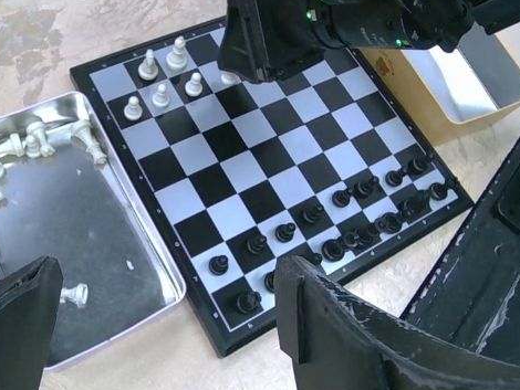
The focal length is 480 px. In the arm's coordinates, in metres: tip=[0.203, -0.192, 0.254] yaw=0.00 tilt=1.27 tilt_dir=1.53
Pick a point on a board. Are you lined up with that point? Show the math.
Board: pixel (238, 157)
Spot straight below the gripper: (144, 352)
Offset right in the image: about 0.075 m
Offset up in the image: about 0.164 m
Image right, in the arm's axes = (cos(yaw), sin(yaw)) = (cos(0.00), sin(0.00)) = (1.000, 0.000)
Image up, in the arm's axes = (-sin(yaw), cos(yaw)) = (0.000, 1.000)
Move = offset right * image right + offset up * image up = 0.075 * (1.000, 0.000) + 0.164 * (0.000, 1.000) = (0.075, 0.164) m
New position = tip + move = (0.203, -0.192) + (0.075, 0.164) = (0.278, -0.028) m
Distance to move = sqrt(0.075^2 + 0.164^2) = 0.180 m
Lined up (within 0.02 m)? 0.180 >= 0.02, so no
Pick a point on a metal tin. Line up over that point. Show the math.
Metal tin: pixel (72, 218)
Spot straight below the gripper: (144, 352)
Offset right in the image: about -0.064 m
Offset up in the image: about 0.104 m
Image right, in the arm's axes = (cos(yaw), sin(yaw)) = (cos(0.00), sin(0.00)) = (1.000, 0.000)
Image up, in the arm's axes = (-sin(yaw), cos(yaw)) = (0.000, 1.000)
Move = offset right * image right + offset up * image up = -0.064 * (1.000, 0.000) + 0.104 * (0.000, 1.000) = (-0.064, 0.104) m
New position = tip + move = (0.203, -0.192) + (-0.064, 0.104) = (0.139, -0.088) m
Distance to move = sqrt((-0.064)^2 + 0.104^2) = 0.122 m
Lined up before the move (within 0.02 m)? 0.122 >= 0.02, so no
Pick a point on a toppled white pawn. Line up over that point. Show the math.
Toppled white pawn: pixel (82, 129)
Spot straight below the gripper: (144, 352)
Offset right in the image: about -0.062 m
Offset up in the image: about 0.178 m
Image right, in the arm's axes = (cos(yaw), sin(yaw)) = (cos(0.00), sin(0.00)) = (1.000, 0.000)
Image up, in the arm's axes = (-sin(yaw), cos(yaw)) = (0.000, 1.000)
Move = offset right * image right + offset up * image up = -0.062 * (1.000, 0.000) + 0.178 * (0.000, 1.000) = (-0.062, 0.178) m
New position = tip + move = (0.203, -0.192) + (-0.062, 0.178) = (0.141, -0.014) m
Distance to move = sqrt((-0.062)^2 + 0.178^2) = 0.188 m
Lined up before the move (within 0.02 m)? 0.188 >= 0.02, so no
